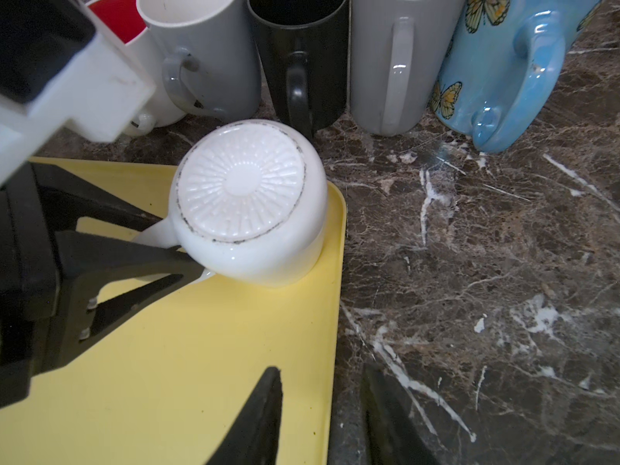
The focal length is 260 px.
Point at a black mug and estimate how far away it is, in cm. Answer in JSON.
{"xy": [300, 30], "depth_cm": 18.3}
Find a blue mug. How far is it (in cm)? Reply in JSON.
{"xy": [514, 37], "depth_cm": 17.0}
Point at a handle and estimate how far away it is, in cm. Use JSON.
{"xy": [540, 39], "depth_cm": 15.4}
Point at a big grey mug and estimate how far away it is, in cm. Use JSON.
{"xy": [400, 31], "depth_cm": 16.4}
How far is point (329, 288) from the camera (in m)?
0.206
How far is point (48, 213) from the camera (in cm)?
12.2
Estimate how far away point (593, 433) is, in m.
0.165
